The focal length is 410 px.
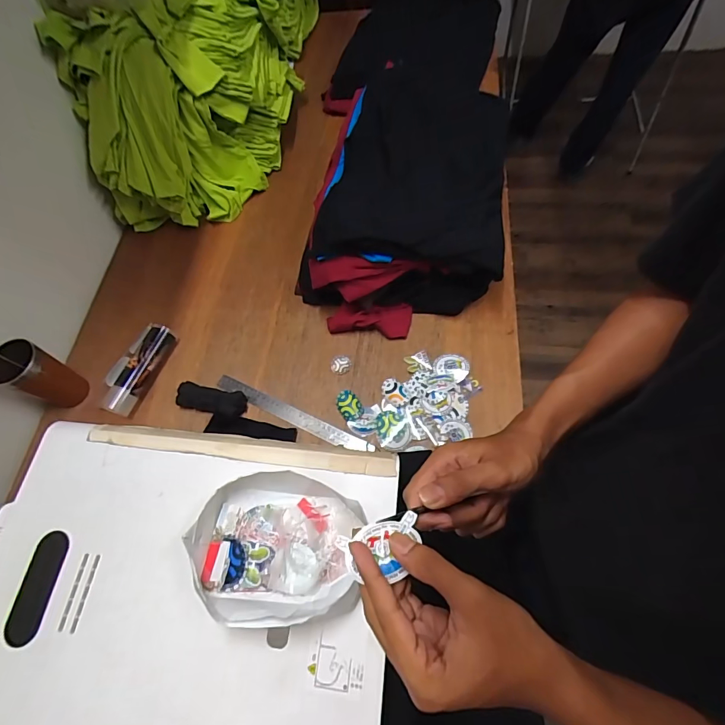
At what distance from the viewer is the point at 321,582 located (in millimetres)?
464

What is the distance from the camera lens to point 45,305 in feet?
2.923

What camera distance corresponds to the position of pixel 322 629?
1.505ft

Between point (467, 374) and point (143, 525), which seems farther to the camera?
point (467, 374)

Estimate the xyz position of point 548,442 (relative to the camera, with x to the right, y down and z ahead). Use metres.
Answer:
(0.166, 0.071, 0.367)

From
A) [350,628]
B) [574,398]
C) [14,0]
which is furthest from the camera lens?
[14,0]

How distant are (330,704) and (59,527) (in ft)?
1.292

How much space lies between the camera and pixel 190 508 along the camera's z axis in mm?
525

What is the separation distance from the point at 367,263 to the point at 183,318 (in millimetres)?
427

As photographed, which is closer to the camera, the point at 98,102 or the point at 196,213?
the point at 98,102

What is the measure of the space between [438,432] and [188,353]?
1.674 feet

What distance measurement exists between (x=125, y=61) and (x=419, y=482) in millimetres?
926

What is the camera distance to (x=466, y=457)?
33.9 centimetres

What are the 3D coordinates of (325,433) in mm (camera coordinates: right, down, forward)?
(-65, 125, 721)

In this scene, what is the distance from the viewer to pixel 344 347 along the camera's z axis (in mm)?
798

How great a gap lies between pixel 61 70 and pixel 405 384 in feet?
2.908

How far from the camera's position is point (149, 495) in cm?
53.3

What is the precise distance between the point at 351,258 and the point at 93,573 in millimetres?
582

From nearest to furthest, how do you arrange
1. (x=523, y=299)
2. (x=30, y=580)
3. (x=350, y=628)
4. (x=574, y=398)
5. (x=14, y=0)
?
(x=574, y=398)
(x=350, y=628)
(x=30, y=580)
(x=14, y=0)
(x=523, y=299)

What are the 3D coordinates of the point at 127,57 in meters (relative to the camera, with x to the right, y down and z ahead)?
(-0.436, -0.567, 0.764)

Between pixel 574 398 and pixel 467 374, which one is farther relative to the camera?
pixel 467 374

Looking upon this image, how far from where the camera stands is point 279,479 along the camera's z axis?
0.497 metres

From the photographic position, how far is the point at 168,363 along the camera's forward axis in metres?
0.819
